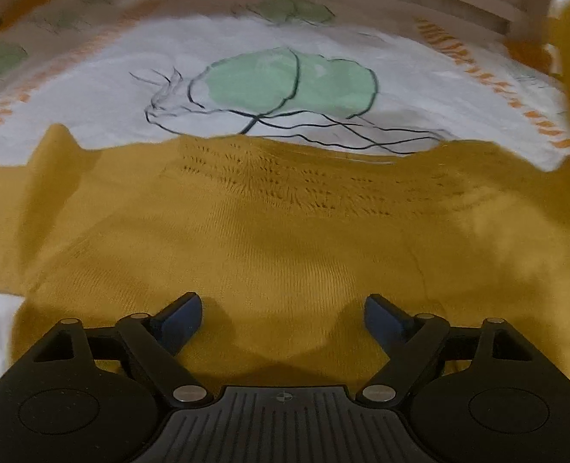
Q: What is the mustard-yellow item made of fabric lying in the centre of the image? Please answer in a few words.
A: A piece of clothing
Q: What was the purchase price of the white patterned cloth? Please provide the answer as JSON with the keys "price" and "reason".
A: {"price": null, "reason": "The purchase price cannot be determined from the photo."}
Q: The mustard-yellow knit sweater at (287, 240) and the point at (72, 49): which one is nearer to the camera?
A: mustard-yellow knit sweater at (287, 240)
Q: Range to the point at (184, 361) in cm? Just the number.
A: 11.7
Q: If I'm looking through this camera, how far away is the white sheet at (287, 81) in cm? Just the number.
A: 34.8
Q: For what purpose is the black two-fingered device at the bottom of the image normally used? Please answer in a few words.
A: Grasping and holding objects
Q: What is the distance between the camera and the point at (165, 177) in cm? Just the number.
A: 19.9
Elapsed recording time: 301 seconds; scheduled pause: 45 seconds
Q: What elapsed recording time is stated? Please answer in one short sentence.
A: The stated elapsed recording time is 301 seconds.
